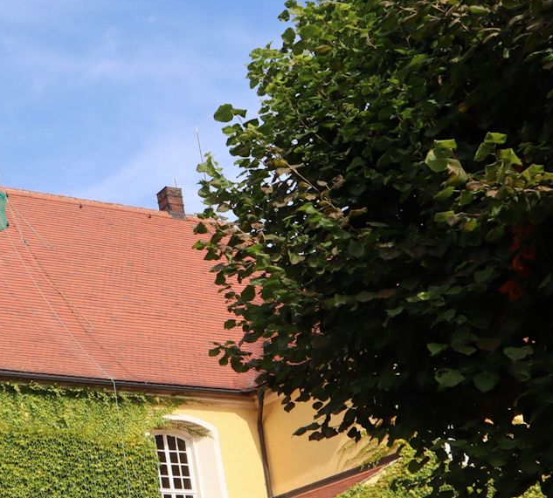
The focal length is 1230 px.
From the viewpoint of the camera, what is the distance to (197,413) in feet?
79.5

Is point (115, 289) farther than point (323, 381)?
Yes

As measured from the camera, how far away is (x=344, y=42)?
1000 cm

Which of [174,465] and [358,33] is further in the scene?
[174,465]

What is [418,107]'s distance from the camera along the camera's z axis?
9.31 meters

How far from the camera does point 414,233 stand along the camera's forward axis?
30.1 ft

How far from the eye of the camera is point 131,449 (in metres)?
22.9

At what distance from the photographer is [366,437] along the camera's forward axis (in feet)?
69.4

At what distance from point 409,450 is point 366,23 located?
11261mm

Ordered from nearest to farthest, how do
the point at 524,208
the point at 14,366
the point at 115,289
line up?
the point at 524,208
the point at 14,366
the point at 115,289

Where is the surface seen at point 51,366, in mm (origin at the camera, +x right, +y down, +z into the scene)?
(-4179, 2193, 22641)

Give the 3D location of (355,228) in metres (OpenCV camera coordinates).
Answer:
(0.62, -0.17, 9.73)

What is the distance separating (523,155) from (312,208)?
5.91 feet

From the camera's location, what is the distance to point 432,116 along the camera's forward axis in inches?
363

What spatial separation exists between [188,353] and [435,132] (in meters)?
16.4

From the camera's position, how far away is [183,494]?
23.8 meters

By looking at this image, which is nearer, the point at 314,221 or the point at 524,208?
the point at 524,208

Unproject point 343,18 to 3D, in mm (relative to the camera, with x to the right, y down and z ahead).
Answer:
(543, -1869, 9980)

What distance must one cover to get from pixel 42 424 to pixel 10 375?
3.46 ft

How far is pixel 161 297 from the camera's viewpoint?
26.6m

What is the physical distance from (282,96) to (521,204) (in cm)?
324

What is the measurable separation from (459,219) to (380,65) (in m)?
2.03

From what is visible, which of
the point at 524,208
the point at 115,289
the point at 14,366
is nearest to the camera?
the point at 524,208
